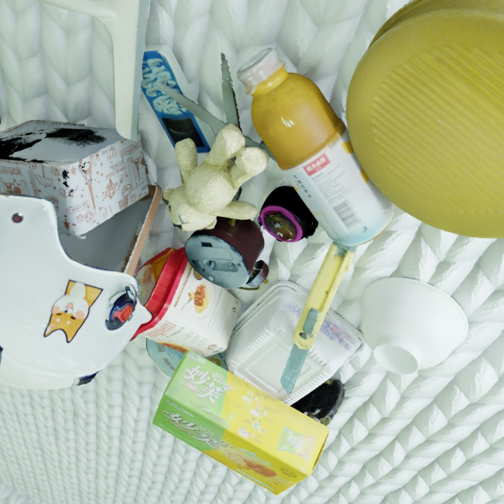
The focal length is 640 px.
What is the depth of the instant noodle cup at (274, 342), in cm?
80.8
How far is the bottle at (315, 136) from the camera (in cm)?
56.5
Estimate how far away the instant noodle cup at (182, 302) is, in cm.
83.1
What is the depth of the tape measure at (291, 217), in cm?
66.1
